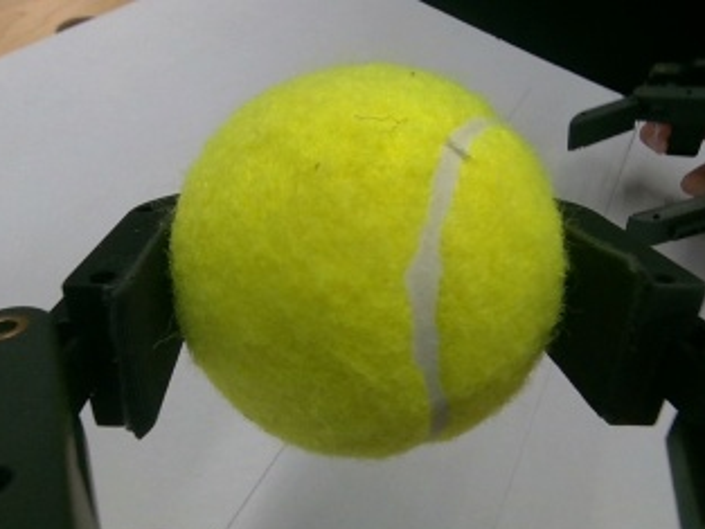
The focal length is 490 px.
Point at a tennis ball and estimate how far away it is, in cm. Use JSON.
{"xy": [368, 264], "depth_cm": 5.4}
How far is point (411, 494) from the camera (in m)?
0.207
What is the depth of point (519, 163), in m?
0.062
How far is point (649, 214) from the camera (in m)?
0.251
